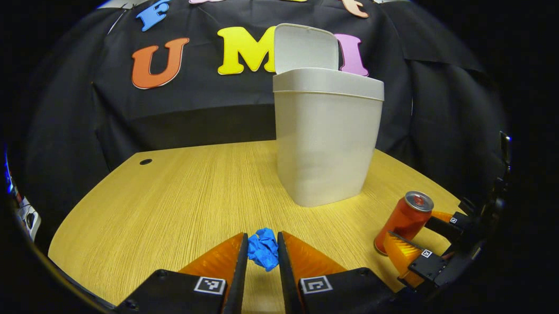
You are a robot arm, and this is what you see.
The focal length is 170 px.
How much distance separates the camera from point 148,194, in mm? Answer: 304
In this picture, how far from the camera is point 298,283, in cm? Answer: 6.5
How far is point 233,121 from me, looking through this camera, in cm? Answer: 65.8
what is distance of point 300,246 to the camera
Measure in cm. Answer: 11.3
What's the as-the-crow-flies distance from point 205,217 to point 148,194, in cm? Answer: 18.8
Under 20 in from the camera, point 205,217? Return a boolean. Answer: true
